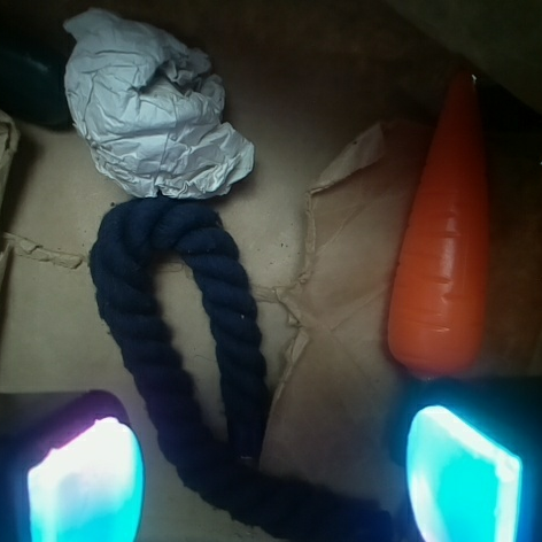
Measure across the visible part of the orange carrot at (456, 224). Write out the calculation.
Actual size ≈ 2.6 cm
Endpoints: (408, 221), (490, 227)
Size in pixels = √((490 - 408)² + (227 - 221)²) = 82 px
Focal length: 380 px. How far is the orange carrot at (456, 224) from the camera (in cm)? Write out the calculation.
Distance from the camera = focal length × actual size / size in pixels = 380 × 2.6 / 82 = 12.0 cm
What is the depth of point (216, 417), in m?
0.141
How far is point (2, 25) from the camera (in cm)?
11.2
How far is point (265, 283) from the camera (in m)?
0.138
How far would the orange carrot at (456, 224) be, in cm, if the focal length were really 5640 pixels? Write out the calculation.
Distance from the camera = focal length × actual size / size in pixels = 5640 × 2.6 / 82 = 178.8 cm
